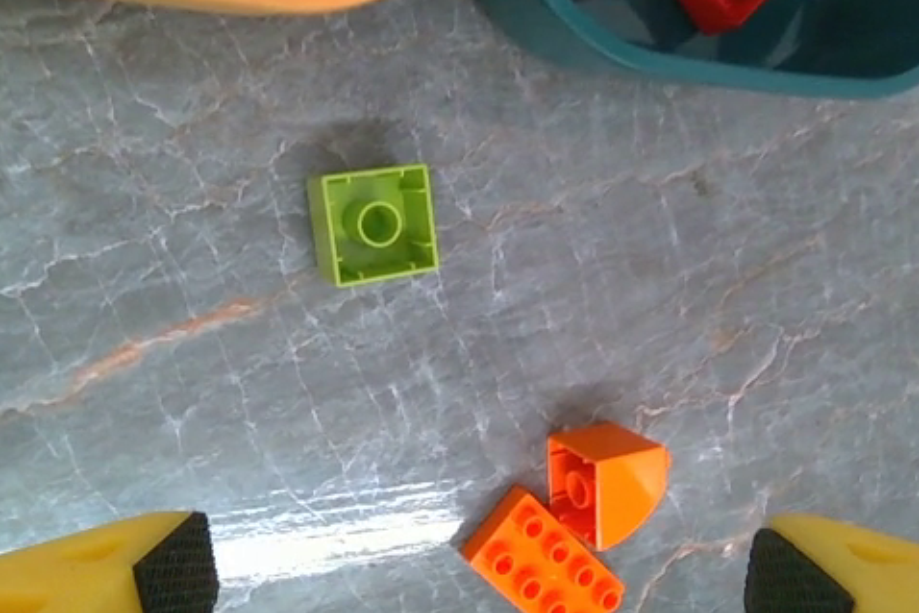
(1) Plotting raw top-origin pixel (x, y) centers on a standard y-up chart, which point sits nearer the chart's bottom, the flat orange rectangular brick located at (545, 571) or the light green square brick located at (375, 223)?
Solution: the light green square brick
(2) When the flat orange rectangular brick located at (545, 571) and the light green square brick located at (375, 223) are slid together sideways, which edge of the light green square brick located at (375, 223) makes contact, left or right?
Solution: right
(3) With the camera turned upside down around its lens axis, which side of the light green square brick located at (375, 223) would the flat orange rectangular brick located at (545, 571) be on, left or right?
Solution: left
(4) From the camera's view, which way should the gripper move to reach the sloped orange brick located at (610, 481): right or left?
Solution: right
